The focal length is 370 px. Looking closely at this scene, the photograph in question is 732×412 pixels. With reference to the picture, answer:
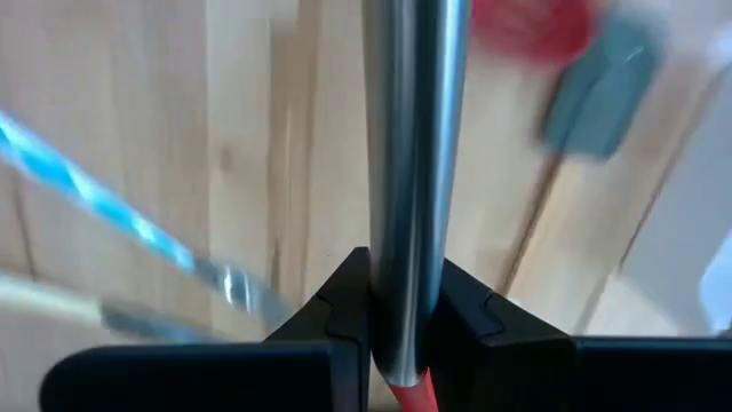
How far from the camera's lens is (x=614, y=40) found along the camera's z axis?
21.7 centimetres

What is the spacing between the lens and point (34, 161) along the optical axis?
0.609 ft

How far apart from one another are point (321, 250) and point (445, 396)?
166 mm

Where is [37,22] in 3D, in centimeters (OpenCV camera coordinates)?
(-14.7, -8.1, 16.6)

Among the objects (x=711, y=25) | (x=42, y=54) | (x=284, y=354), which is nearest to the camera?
(x=284, y=354)

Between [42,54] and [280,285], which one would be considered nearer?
[42,54]

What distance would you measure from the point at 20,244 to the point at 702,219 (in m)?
0.41

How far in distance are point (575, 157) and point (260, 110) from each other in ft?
0.68

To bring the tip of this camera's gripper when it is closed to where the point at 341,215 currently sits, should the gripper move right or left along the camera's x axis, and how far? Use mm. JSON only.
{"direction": "left", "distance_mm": 25}

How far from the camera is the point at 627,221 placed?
0.922 ft

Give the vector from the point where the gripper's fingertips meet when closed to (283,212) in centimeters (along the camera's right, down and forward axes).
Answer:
(-5.9, -1.3, 11.4)

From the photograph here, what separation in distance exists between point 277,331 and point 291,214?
0.17 metres

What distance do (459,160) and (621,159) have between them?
124 mm

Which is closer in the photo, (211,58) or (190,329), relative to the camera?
(211,58)

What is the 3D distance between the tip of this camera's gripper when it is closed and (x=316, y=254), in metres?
0.14

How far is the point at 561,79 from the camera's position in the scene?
0.23m

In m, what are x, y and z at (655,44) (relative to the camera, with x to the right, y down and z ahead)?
(0.178, -0.097, 0.225)

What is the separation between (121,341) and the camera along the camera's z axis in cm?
23.2

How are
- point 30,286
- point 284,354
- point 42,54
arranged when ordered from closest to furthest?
point 284,354 < point 42,54 < point 30,286

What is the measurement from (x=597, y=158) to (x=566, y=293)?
0.372 feet

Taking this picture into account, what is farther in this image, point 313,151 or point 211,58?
point 313,151

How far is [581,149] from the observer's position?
24.0cm

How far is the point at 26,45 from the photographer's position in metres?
0.17

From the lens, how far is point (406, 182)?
64 millimetres

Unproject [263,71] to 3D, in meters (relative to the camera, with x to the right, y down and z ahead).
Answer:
(-0.052, -0.068, 0.192)

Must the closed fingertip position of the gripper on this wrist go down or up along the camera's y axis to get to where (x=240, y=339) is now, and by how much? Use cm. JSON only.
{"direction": "down", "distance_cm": 7.3}

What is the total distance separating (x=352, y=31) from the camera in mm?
193
